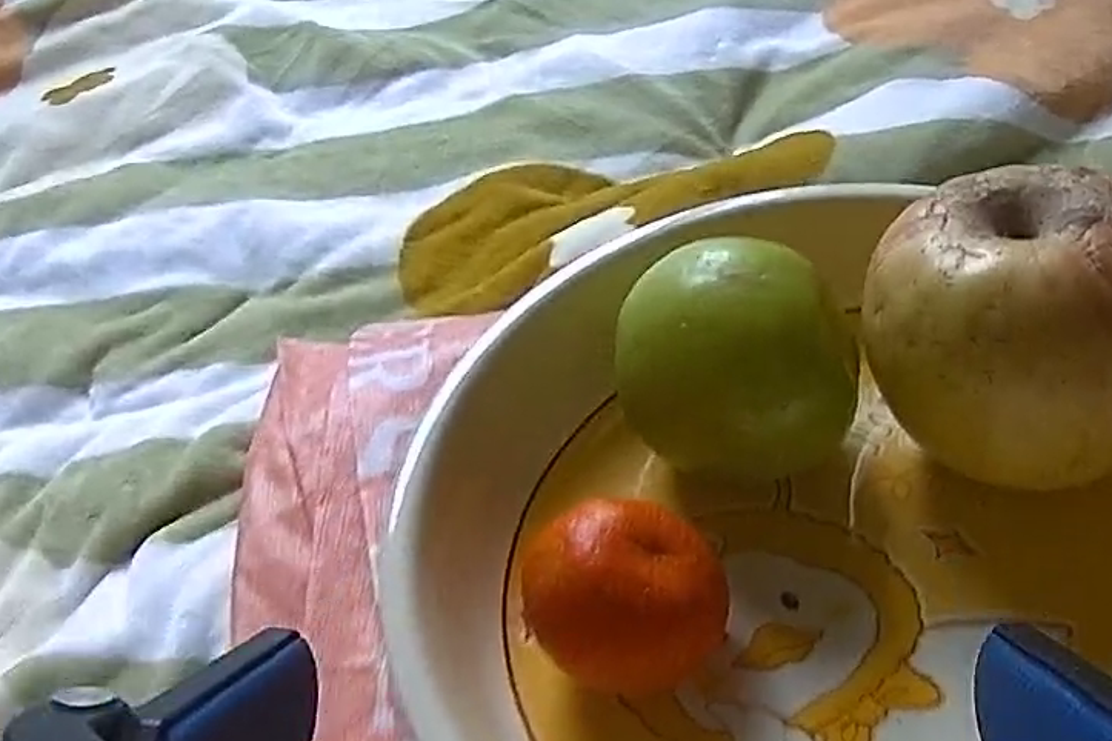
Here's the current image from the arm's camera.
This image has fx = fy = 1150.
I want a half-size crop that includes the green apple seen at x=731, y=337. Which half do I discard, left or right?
left
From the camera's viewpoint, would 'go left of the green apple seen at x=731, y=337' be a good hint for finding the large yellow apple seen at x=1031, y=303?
no
